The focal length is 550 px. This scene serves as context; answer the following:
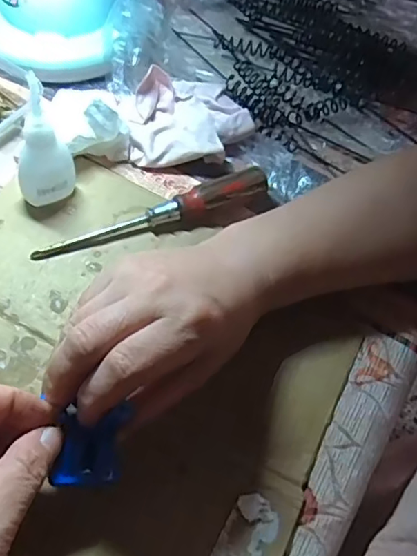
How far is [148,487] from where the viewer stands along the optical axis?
26.1cm

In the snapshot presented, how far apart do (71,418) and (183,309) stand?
72mm

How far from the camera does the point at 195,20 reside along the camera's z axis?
473 mm

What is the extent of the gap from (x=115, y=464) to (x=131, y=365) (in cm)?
6.0

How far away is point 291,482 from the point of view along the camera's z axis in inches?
11.09

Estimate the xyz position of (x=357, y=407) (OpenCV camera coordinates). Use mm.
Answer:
(82, 72, 311)

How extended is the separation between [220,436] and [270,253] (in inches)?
3.97

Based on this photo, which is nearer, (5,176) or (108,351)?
(108,351)

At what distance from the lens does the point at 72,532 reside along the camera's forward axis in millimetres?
248

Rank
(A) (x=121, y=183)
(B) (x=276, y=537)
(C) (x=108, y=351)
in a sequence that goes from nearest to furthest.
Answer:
(C) (x=108, y=351)
(B) (x=276, y=537)
(A) (x=121, y=183)

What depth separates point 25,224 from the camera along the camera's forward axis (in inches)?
13.34

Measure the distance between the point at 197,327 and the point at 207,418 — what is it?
0.232 feet

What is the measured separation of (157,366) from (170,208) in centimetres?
14.2

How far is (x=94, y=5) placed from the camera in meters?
0.404

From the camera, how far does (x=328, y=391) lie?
313 mm

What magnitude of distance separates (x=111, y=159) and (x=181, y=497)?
222mm

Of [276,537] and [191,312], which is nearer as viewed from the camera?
[191,312]

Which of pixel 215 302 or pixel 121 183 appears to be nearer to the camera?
pixel 215 302

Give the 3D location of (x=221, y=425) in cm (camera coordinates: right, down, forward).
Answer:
(0.7, 7.7, 28.7)

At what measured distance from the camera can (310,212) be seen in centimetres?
32.1

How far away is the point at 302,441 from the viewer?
0.968 feet

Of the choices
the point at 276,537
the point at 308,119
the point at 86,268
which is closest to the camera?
the point at 276,537

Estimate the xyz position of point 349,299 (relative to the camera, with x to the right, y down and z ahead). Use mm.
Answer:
(87, 13, 348)
